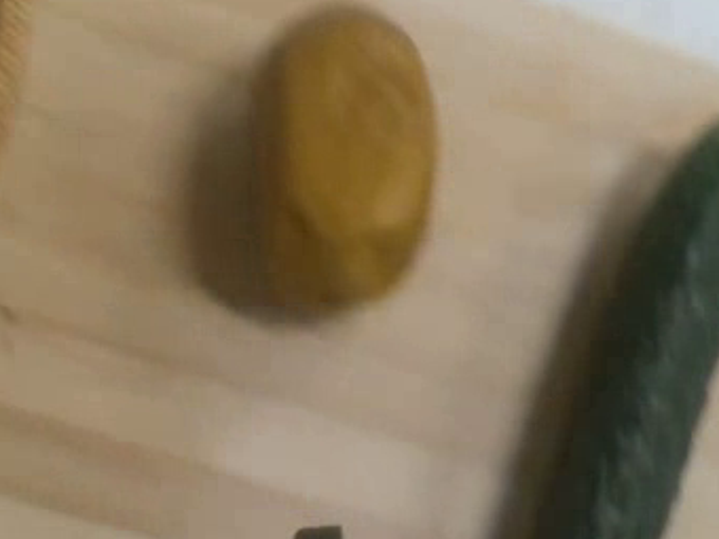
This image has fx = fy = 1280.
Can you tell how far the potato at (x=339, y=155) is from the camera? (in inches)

13.3in.

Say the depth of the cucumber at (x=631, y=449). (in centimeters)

34.6cm.

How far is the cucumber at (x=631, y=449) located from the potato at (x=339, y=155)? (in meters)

0.112m.

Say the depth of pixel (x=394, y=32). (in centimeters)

36.1cm.

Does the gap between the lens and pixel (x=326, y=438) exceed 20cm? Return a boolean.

True

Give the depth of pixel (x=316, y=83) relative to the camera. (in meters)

0.343m.

